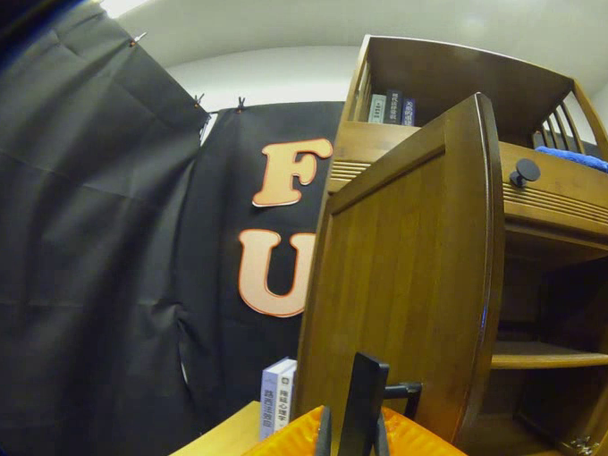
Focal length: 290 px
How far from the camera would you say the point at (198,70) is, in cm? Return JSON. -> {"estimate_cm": 170.1}
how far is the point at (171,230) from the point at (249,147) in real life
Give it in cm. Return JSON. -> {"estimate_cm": 45.4}
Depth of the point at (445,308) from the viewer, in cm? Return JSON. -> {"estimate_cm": 12.6}
